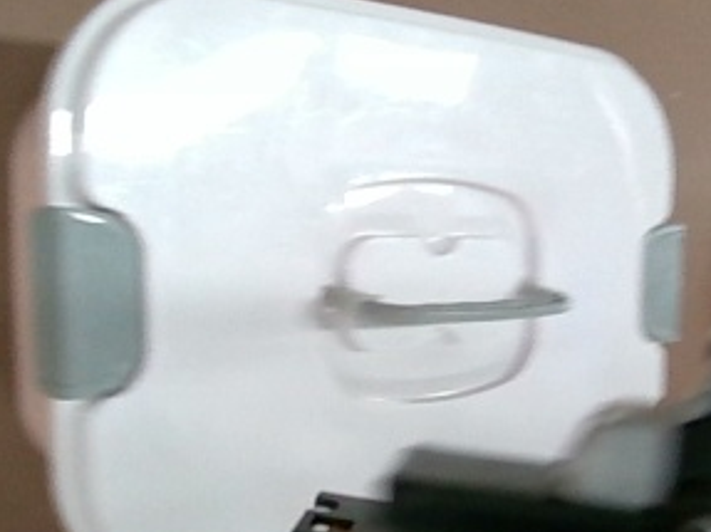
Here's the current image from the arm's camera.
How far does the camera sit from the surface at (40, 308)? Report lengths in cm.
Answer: roughly 34 centimeters
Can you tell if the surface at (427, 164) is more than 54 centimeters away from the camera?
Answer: no
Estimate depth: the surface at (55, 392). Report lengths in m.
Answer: roughly 0.34 meters
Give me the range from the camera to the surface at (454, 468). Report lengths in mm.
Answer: roughly 162 millimeters
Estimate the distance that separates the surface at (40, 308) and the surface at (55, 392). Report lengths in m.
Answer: roughly 0.03 meters
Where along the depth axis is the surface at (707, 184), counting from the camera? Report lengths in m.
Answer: roughly 0.78 meters
